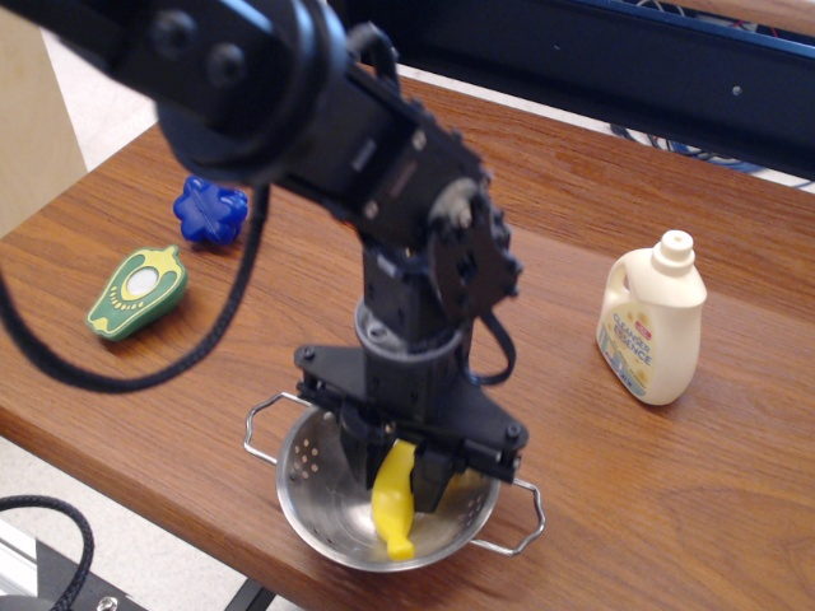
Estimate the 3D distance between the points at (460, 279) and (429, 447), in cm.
9.7
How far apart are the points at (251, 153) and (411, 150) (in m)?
0.047
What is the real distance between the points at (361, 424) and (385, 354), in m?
0.065
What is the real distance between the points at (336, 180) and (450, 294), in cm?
6.6
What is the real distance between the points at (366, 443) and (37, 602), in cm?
13.3
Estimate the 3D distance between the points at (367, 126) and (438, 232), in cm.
4.2
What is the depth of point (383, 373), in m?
0.291
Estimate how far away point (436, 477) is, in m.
0.318
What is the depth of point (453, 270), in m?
0.240
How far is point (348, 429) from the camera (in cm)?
32.4
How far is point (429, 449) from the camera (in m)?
0.315
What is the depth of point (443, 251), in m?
0.230
